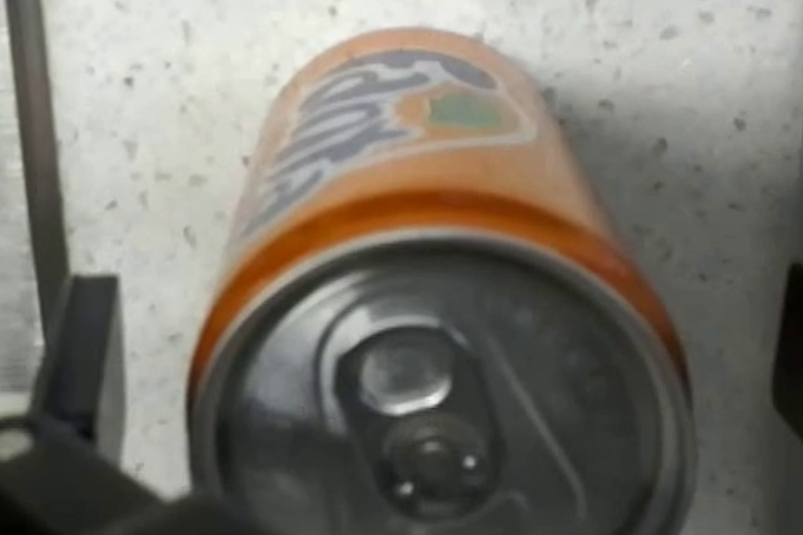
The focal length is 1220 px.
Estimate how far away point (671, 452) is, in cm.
13.0
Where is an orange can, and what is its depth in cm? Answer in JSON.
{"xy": [437, 370], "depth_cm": 12.8}
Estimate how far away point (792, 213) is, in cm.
22.3
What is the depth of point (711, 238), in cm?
22.6
